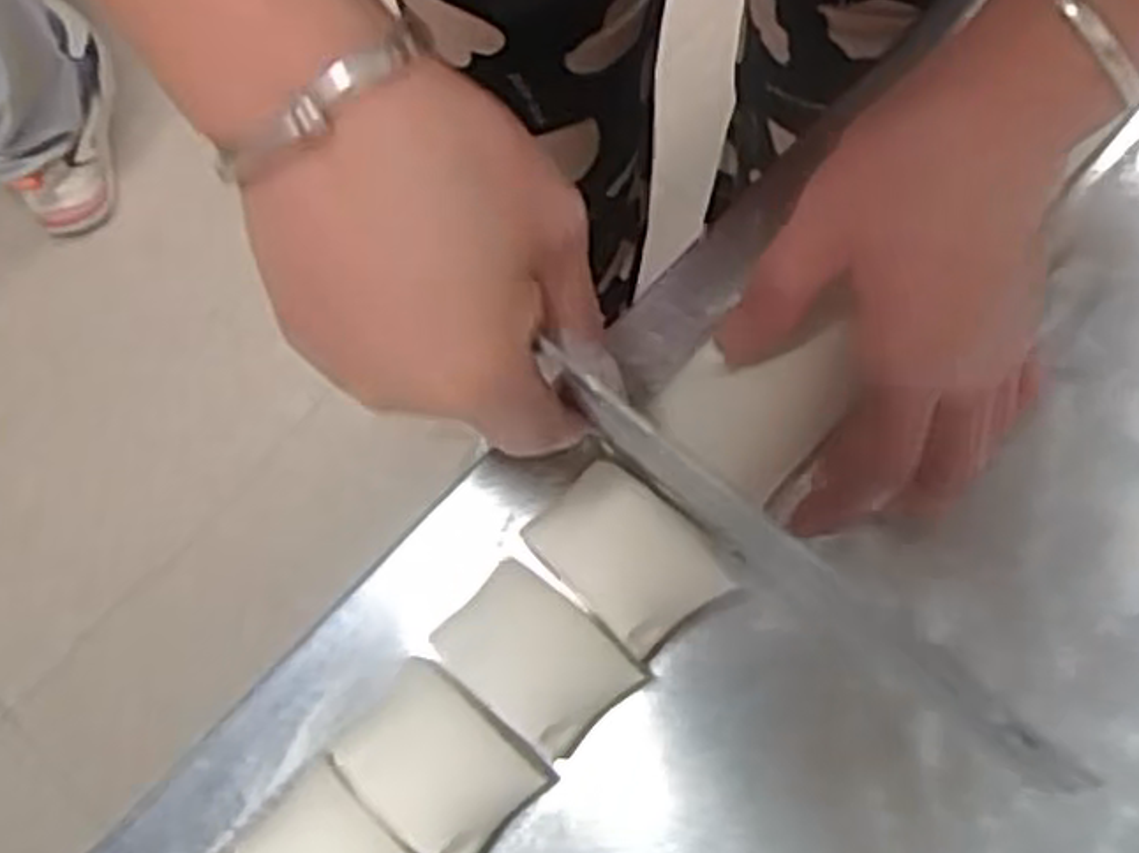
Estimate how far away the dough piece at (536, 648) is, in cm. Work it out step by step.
Endpoints: (469, 599), (599, 720)
Real span ≈ 5.7 cm
Span in pixels = √((599 − 469)² + (720 − 599)²) = 178 px
Focal length ≈ 1190 px
Distance = focal length × real span ÷ span in pixels = 1190 × 5.7 ÷ 178 = 38.1 cm
